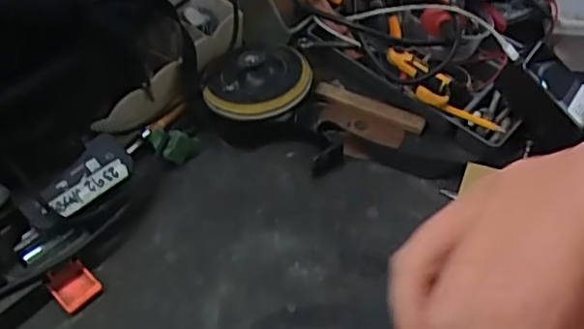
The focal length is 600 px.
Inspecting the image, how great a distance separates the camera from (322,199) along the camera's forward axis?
0.62 meters

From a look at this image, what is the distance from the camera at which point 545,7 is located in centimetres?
74.2

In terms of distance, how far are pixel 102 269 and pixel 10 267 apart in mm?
78

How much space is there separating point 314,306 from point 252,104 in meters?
0.22

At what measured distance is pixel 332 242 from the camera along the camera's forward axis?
0.59 meters

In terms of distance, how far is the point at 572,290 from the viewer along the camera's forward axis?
0.12 meters

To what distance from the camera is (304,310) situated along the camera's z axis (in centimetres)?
54.3

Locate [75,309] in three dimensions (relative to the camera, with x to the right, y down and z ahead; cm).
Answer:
(-18.8, 12.6, 52.4)

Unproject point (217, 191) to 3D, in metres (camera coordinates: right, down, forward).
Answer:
(-0.077, 0.027, 0.614)

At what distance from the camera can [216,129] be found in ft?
2.13

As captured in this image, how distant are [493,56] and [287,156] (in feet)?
0.91

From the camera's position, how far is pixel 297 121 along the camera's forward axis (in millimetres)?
656

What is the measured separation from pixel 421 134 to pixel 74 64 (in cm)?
36.9

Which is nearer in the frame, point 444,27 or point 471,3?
point 444,27

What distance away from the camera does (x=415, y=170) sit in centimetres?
64.3

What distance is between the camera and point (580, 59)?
29.87 inches

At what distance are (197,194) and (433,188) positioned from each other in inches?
9.52

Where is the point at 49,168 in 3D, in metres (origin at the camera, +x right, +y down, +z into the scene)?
(-0.210, 0.004, 0.522)

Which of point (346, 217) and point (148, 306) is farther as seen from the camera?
point (346, 217)

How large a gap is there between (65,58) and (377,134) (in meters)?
0.33

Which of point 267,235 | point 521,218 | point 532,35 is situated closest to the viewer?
point 521,218

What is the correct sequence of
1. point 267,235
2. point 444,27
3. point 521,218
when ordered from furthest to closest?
point 444,27 > point 267,235 > point 521,218

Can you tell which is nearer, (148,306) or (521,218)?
(521,218)
